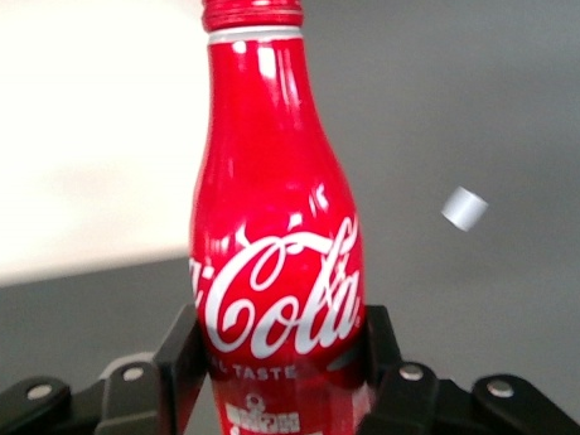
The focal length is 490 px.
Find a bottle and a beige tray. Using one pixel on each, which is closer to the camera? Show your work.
Bottle: pixel (276, 243), depth ~ 11.8 cm
Beige tray: pixel (56, 72), depth ~ 35.5 cm
Depths: 11.8 < 35.5
Answer: bottle
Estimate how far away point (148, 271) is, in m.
0.395
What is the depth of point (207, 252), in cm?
12.4
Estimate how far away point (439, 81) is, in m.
0.370
